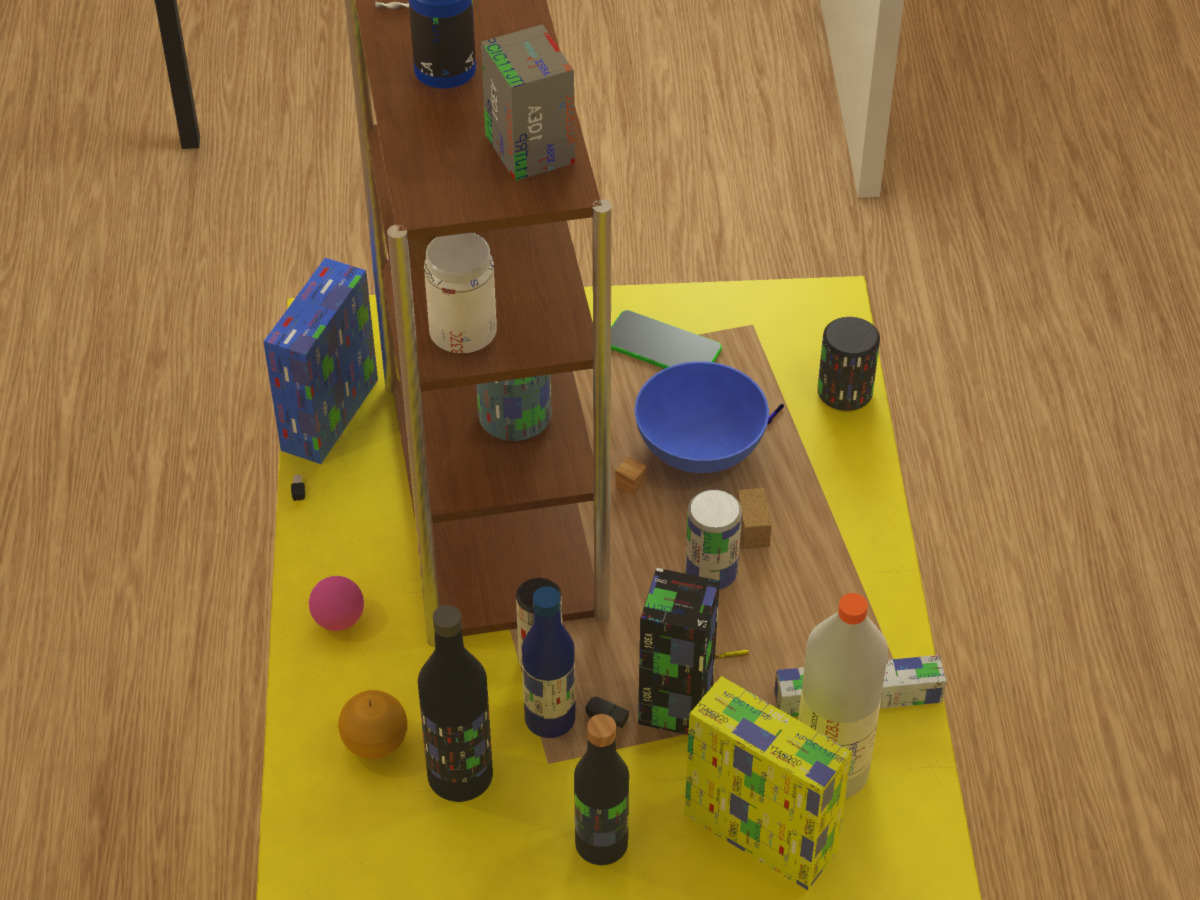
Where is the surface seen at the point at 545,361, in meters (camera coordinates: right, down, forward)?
(-0.058, -0.095, 2.433)

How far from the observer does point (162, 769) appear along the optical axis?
334.8cm

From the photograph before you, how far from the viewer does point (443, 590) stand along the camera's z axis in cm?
278.7

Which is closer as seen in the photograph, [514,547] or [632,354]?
[514,547]

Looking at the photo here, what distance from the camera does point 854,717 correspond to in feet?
8.145

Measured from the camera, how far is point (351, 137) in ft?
14.038

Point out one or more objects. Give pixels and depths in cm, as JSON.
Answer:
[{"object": "can", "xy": [713, 536], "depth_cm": 272.0}, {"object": "bottle", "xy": [455, 714], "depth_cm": 247.3}]

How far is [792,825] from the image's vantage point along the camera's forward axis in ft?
8.057

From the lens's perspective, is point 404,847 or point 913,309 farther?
point 913,309

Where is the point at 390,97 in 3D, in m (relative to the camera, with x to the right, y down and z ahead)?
(-0.219, -0.369, 2.381)

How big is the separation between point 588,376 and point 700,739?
725 mm

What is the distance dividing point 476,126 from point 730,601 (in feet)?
2.433

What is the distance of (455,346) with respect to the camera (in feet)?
7.960

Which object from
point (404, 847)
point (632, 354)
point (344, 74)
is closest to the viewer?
point (404, 847)

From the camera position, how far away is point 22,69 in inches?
173.67

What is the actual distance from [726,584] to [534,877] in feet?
1.529

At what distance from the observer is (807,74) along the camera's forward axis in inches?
173.23

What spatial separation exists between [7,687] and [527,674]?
3.907 ft
